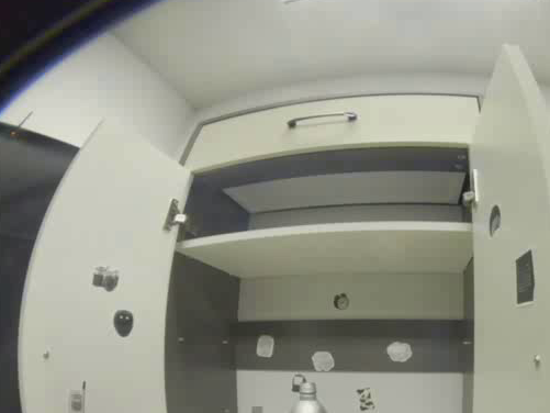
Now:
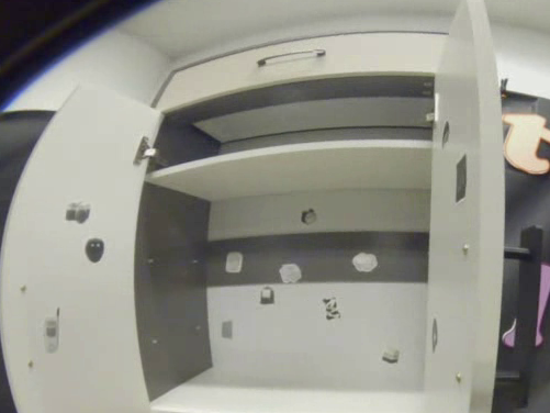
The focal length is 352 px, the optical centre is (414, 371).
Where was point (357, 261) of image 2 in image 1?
[391, 351]
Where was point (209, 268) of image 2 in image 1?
[239, 350]
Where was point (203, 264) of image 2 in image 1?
[233, 345]
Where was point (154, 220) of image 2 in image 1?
[184, 294]
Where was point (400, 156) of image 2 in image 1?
[436, 239]
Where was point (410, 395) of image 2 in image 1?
out of view
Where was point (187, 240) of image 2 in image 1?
[217, 318]
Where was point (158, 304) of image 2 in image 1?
[187, 384]
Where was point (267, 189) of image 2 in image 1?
[299, 270]
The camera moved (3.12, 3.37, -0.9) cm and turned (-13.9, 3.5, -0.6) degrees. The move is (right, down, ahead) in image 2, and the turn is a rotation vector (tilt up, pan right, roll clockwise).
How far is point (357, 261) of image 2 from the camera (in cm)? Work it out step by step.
Match in image 1: (391, 351)
Lens distortion: too large to triangulate
Depth ≈ 67.1 cm
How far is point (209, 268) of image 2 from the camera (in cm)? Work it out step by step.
Match in image 1: (239, 350)
Lens distortion: too large to triangulate
Depth ≈ 64.3 cm
